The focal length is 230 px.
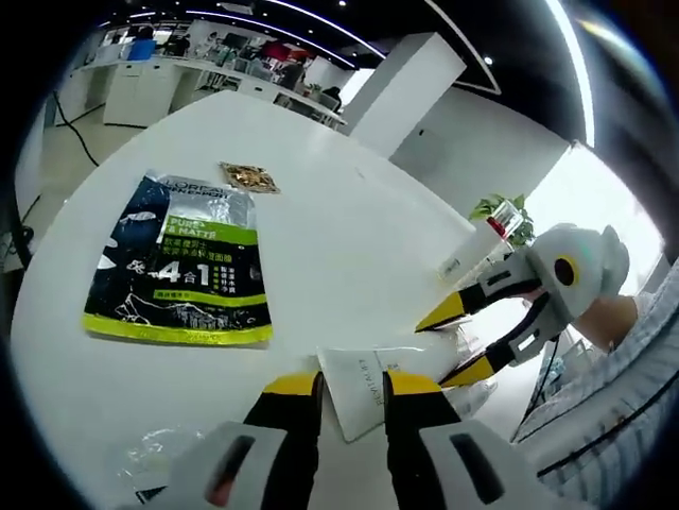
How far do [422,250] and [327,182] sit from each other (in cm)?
19.8

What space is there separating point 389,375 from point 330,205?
0.761 ft

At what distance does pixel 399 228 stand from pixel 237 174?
272 millimetres

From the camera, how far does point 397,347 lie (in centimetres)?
16.1

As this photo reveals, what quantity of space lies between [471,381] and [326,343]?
0.123 m

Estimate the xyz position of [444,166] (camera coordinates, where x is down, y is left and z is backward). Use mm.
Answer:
(-1397, -1302, -2665)

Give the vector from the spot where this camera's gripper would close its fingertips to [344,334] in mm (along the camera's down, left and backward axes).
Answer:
(-3, 1, -29)

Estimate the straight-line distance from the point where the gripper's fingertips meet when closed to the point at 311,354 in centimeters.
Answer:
2.1

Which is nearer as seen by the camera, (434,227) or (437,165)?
(434,227)

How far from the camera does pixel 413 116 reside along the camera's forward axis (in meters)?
2.327

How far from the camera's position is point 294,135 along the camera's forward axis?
0.449 metres

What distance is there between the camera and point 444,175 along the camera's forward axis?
2.666m

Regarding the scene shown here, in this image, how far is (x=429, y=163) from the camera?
9.301 feet

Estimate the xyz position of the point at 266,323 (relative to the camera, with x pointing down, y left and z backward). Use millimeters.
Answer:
(33, 49, -123)

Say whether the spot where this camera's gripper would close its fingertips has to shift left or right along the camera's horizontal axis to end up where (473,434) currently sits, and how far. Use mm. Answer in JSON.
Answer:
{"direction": "right", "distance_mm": 41}

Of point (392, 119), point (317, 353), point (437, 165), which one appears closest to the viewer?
point (317, 353)

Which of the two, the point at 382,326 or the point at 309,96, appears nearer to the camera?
the point at 382,326

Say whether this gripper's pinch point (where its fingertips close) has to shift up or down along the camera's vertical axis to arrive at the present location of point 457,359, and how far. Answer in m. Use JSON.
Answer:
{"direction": "down", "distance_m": 0.032}

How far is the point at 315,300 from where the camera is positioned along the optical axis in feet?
0.524

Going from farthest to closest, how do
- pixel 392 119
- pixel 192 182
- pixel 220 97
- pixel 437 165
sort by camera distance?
pixel 437 165 → pixel 392 119 → pixel 220 97 → pixel 192 182

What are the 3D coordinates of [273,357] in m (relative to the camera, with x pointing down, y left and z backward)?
(0.049, 0.042, -0.111)

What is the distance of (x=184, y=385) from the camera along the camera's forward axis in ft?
0.232

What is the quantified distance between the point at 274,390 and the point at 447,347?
0.507ft

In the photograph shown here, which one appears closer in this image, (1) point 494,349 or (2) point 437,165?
(1) point 494,349

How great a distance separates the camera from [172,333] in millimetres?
82

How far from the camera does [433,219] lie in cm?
64.4

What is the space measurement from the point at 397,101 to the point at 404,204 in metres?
2.504
